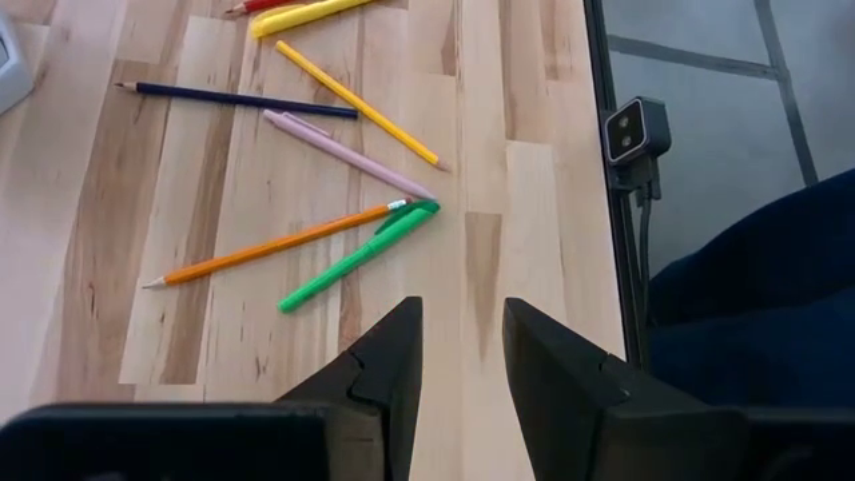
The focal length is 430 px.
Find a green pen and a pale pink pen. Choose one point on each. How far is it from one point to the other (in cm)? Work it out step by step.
Green pen: pixel (410, 215), depth ≈ 33.2 cm
Pale pink pen: pixel (289, 122), depth ≈ 33.5 cm
Gap across the image ≈ 11.9 cm
Depth gap = 33.5 − 33.2 = 0.3 cm
Total distance = √(gap across the image² + depth gap²) = √(11.9² + 0.3²) = 11.9 cm
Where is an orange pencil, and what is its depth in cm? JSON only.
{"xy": [189, 273], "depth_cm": 29.1}
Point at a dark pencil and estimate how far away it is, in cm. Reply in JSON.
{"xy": [152, 88], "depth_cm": 31.7}
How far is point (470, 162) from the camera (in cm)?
36.9
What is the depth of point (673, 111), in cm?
161.9
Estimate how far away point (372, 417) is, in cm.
5.1
